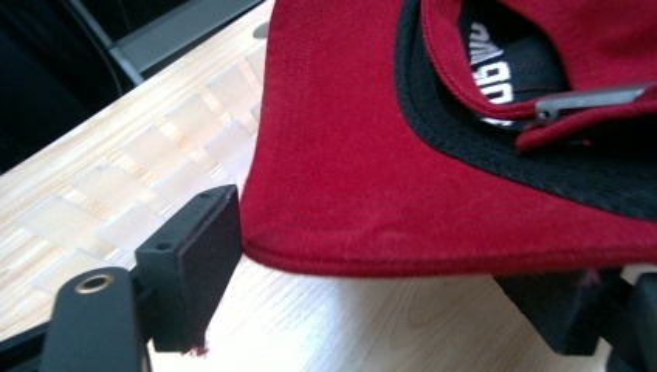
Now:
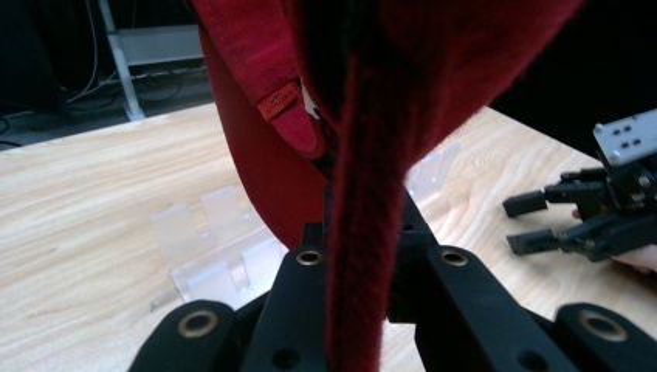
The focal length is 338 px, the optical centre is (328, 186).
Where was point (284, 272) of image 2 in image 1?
on the gripper
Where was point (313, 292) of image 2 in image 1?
on the gripper
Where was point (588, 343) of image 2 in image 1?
on the gripper
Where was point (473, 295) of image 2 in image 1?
on the gripper
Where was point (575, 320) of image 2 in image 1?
on the gripper
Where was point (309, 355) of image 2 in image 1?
on the gripper
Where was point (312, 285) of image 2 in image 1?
on the gripper
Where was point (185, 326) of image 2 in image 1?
on the gripper
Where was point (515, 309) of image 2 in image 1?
on the gripper
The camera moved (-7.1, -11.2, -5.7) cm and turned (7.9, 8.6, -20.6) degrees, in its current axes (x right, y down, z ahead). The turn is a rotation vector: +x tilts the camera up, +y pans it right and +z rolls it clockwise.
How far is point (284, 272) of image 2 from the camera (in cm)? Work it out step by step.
In image 1: it moves with the camera, so can't triangulate
Estimated depth ≈ 7.1 cm
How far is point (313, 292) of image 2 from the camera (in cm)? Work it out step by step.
In image 1: it moves with the camera, so can't triangulate
Estimated depth ≈ 6.5 cm
